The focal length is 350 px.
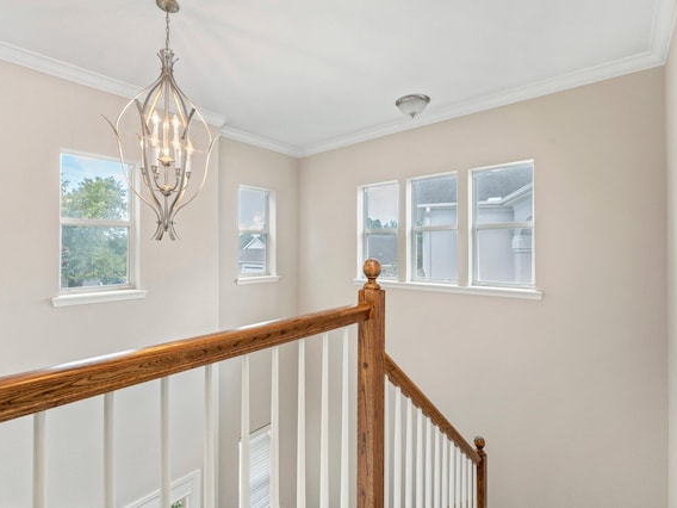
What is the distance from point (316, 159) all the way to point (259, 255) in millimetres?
1366

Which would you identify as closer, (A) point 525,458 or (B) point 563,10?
(B) point 563,10

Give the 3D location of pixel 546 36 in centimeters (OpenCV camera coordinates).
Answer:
(123, -129, 208)

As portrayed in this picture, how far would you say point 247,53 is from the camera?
7.42 ft

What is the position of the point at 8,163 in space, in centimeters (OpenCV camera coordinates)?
(-208, -57, 218)

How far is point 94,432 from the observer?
7.90ft

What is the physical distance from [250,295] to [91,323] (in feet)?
5.25

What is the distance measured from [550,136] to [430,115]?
101cm

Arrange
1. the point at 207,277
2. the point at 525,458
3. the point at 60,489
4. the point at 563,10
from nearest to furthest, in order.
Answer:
the point at 563,10
the point at 60,489
the point at 525,458
the point at 207,277

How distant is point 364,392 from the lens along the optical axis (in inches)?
51.6

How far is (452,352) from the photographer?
10.3 feet

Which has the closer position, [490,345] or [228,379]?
[490,345]

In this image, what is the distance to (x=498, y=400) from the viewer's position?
2879 millimetres

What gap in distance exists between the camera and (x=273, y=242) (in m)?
4.19

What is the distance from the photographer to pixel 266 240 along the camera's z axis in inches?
166

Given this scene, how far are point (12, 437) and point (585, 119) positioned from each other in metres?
4.33

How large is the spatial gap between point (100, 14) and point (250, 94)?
1.12 meters

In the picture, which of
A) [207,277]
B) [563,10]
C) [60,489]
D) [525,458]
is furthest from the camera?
[207,277]

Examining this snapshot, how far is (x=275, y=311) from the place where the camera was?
4.17 metres

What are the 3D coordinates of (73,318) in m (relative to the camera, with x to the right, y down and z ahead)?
(-1.88, 0.46, 2.45)

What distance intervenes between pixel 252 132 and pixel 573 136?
9.61ft

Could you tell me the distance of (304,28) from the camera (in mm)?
2020

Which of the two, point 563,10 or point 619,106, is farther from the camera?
point 619,106
